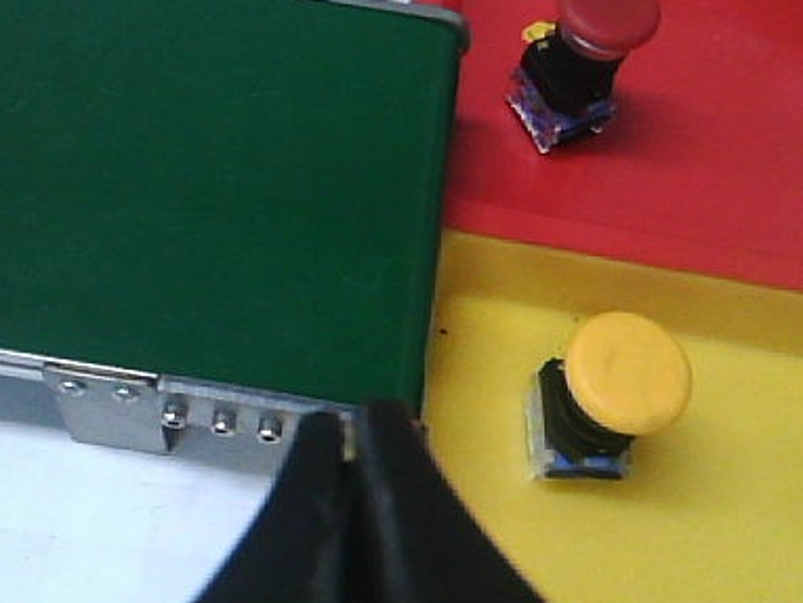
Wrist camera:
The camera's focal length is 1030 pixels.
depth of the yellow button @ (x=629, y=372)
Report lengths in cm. 31.0 cm
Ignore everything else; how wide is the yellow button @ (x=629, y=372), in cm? 3.7 cm
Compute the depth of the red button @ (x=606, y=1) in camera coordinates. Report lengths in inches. 14.7 in
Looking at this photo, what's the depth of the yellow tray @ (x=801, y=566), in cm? 35.6 cm
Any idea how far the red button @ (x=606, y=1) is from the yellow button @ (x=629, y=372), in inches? 5.5 in
